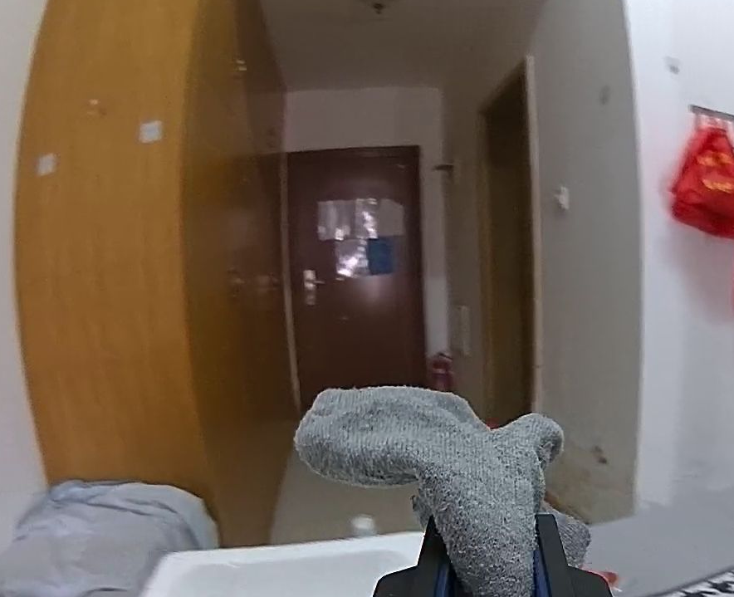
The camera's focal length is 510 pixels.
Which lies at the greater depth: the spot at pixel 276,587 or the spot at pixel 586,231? spot at pixel 586,231
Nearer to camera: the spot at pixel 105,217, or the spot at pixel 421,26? spot at pixel 105,217
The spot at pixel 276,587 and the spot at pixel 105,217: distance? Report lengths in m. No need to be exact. 1.3
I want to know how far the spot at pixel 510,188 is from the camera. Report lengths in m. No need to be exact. 2.8
